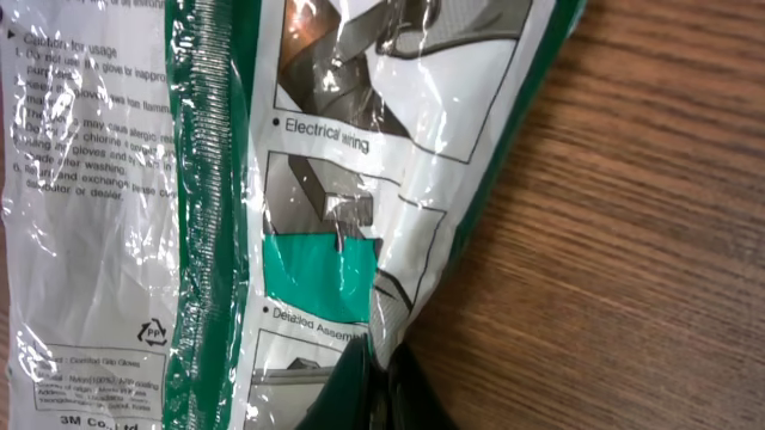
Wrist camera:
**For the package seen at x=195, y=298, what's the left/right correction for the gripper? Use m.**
0.056 m to the left, more or less.

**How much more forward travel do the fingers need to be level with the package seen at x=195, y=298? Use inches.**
Roughly 0.9 in ahead of the tips.

